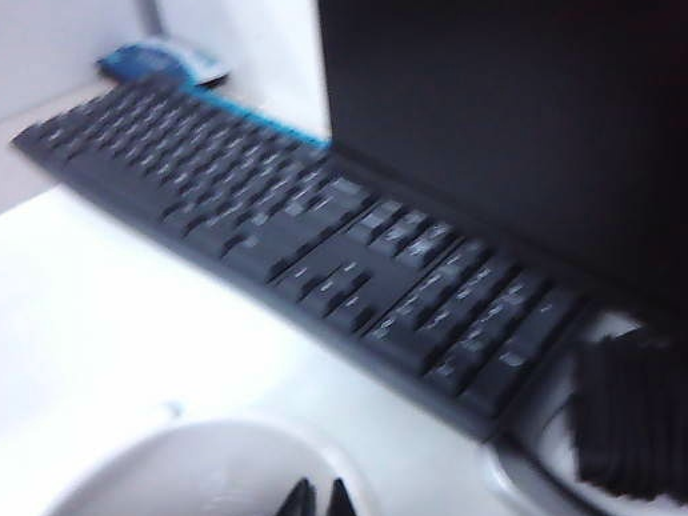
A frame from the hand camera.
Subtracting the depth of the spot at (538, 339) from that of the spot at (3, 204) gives 23.9 cm.
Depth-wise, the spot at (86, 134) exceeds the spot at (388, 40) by 25.0 cm.
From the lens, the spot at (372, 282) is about 33.1 cm away.
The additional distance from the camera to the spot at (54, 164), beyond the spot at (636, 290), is 25.2 cm.
